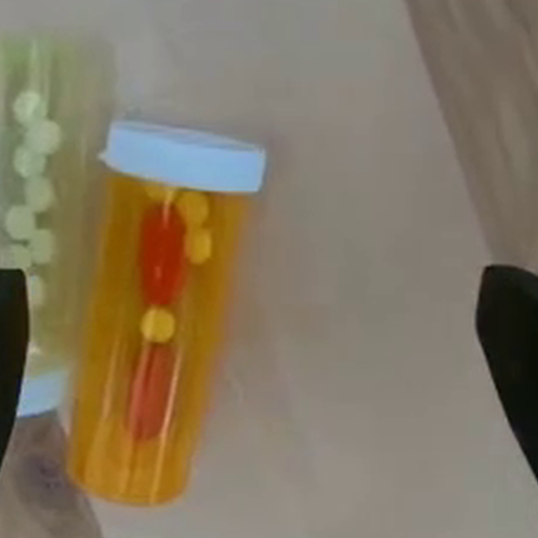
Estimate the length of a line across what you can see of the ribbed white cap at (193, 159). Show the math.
Real size: about 2.5 cm
Opposite edges: (106, 145), (262, 171)
Size in pixels = sqrt((262 - 106)^2 + (171 - 145)^2) = 158 px
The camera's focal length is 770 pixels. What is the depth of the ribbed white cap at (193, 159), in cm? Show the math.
Depth = focal length * real size / size in pixels = 770 * 2.5 / 158 = 12.2 cm
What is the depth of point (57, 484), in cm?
15.1
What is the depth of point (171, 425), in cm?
13.5
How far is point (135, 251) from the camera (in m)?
0.137
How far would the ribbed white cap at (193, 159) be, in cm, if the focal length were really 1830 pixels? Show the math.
Depth = focal length * real size / size in pixels = 1830 * 2.5 / 158 = 29.0 cm
